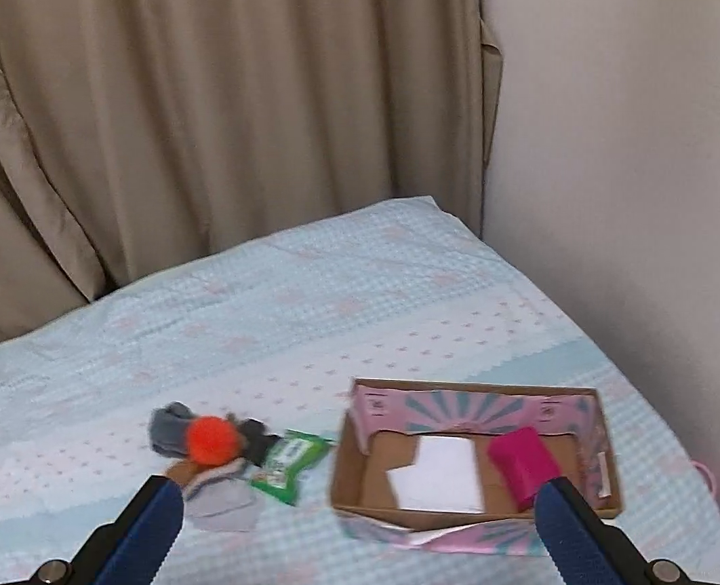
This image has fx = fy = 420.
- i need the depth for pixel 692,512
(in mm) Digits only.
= 363
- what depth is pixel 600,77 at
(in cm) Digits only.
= 57.4
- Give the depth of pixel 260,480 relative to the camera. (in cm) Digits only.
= 47.9
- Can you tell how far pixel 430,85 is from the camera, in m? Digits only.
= 0.899
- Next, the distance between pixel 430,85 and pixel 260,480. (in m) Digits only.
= 0.894
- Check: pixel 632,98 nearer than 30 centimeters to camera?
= no
